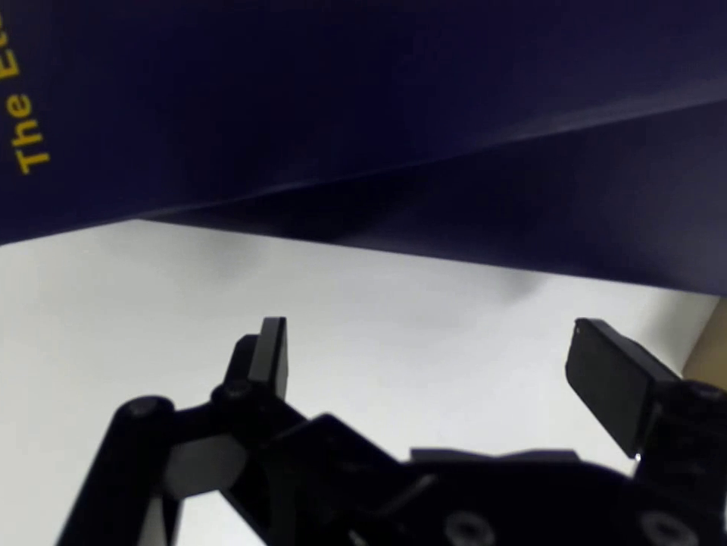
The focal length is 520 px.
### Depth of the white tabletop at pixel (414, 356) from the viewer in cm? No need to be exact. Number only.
19

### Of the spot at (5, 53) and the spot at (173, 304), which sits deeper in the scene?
spot at (173, 304)

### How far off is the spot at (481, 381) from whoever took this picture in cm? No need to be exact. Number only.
19

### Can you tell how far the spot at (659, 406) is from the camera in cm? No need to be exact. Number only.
11

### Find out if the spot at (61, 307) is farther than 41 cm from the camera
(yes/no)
no

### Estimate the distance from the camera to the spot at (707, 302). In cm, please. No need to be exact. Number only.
18

